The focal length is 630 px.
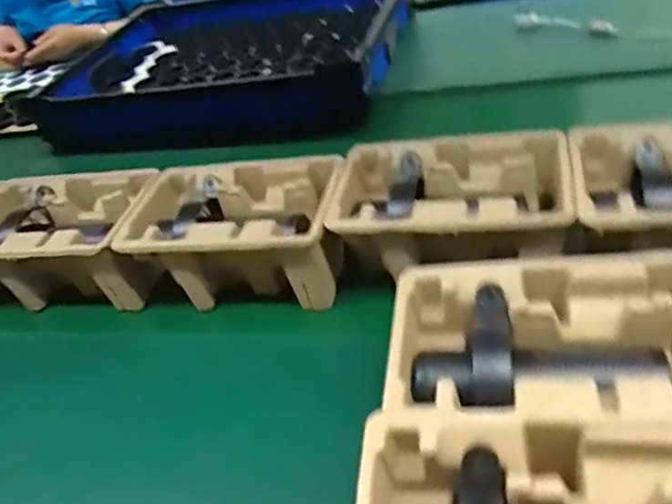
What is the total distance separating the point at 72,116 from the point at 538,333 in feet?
2.809

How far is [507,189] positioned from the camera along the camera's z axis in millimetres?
628

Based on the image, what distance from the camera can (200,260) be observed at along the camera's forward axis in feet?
2.048

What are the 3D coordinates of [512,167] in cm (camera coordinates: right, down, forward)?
(17.4, -8.4, 61.1)

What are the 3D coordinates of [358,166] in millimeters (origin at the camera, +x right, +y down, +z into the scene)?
(25, -95, 684)

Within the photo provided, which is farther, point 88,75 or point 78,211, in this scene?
point 88,75

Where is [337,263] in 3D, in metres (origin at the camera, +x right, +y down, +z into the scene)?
(0.003, 0.012, 0.707)

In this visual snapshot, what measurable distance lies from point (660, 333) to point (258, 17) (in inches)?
43.34

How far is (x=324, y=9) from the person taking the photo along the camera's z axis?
129.9 cm

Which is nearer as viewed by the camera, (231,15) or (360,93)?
(360,93)

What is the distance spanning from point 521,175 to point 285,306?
284 mm

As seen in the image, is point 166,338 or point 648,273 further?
point 166,338

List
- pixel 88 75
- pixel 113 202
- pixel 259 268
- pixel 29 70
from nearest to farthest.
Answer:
pixel 259 268 < pixel 113 202 < pixel 88 75 < pixel 29 70

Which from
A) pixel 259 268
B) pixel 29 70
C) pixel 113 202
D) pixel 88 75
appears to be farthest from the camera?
pixel 29 70

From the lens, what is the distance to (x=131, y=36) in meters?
1.252

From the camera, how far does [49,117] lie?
3.381ft

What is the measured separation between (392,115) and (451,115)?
3.78 inches

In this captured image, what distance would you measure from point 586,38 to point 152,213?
746mm

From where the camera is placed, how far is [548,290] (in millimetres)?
475

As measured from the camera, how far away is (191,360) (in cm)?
66.4

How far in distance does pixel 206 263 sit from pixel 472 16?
79.1 cm

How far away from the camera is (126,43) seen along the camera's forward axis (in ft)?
4.063

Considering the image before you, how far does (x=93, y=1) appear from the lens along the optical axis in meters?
1.387
